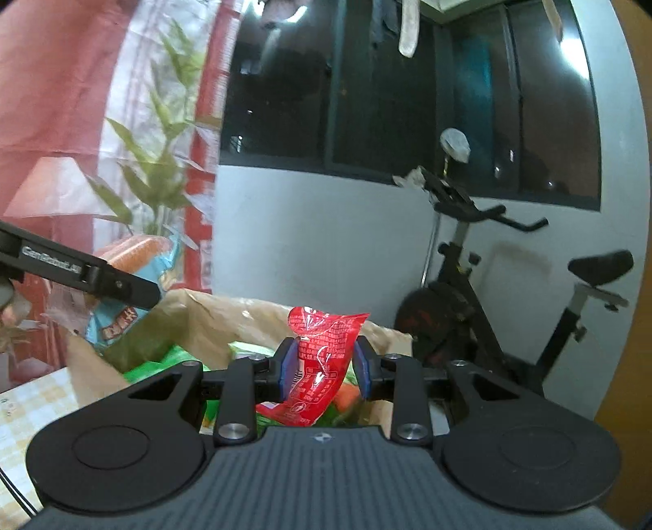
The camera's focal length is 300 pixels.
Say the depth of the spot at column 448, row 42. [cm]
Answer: Roughly 147.9 cm from the viewpoint.
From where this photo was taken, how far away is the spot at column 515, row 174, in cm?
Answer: Its depth is about 124.5 cm.
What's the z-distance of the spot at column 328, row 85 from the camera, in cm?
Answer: Approximately 133.1 cm.
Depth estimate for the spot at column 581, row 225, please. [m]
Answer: It's about 0.841 m away.
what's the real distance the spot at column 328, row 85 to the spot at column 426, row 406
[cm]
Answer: I get 158.9 cm.
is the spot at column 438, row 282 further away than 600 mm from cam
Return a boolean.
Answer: True
